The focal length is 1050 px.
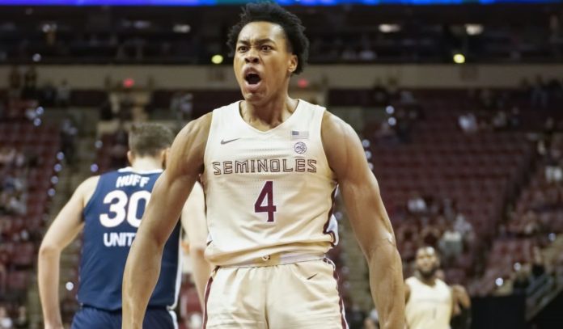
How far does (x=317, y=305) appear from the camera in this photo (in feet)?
12.6

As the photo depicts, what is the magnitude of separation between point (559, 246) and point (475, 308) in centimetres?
511

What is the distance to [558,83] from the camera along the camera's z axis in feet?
86.5

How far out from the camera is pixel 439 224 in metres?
20.5

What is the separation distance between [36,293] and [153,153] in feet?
49.1

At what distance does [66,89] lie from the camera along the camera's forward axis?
26219 millimetres

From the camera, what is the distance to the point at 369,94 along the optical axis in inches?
1052

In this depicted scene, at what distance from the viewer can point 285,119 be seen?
4082 millimetres

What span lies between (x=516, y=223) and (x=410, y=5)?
331 inches

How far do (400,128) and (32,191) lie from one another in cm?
857

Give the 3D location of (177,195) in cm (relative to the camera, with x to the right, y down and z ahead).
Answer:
(-40, 12, 408)

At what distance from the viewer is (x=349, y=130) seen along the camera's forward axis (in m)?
4.04

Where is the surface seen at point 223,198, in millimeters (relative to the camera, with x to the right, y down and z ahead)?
(-218, 128, 3979)

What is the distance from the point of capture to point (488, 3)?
87.1 ft

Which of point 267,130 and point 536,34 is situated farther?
point 536,34

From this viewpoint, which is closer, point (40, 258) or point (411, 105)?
point (40, 258)

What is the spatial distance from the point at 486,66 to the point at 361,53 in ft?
10.7

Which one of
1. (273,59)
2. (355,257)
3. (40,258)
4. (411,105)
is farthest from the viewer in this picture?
(411,105)

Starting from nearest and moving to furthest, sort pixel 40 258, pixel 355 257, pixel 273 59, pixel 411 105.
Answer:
pixel 273 59, pixel 40 258, pixel 355 257, pixel 411 105

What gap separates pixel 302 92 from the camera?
26859mm

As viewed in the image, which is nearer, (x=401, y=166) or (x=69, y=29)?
(x=401, y=166)

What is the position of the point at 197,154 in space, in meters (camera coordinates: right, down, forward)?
(-0.32, -0.04, 4.04)

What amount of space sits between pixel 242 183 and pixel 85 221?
2.10 meters
